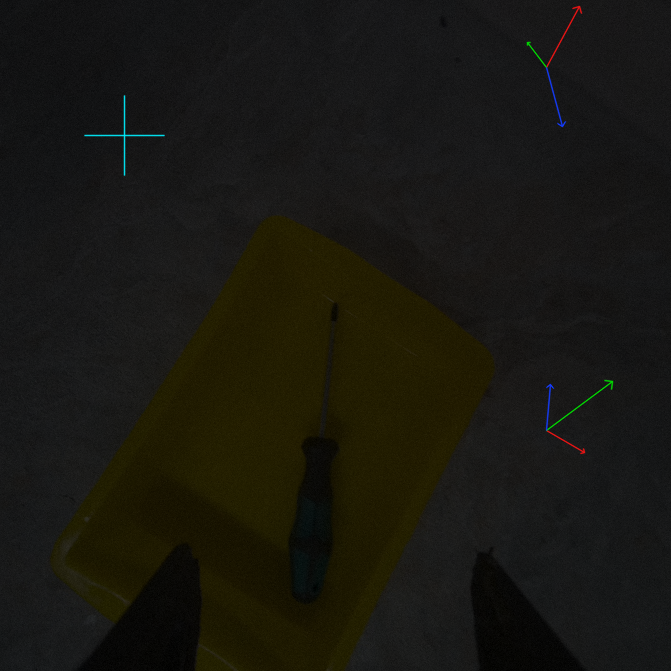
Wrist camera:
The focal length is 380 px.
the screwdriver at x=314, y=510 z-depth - 27.7 centimetres
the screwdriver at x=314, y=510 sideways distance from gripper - 3.1 centimetres left
